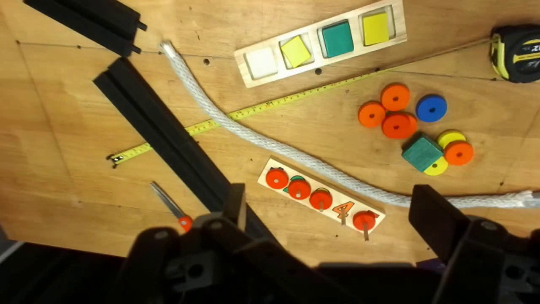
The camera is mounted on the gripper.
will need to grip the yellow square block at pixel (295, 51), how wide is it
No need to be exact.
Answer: 3 centimeters
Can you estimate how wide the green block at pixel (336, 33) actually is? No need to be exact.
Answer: 3 centimeters
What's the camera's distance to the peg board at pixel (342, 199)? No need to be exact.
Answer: 51 centimeters
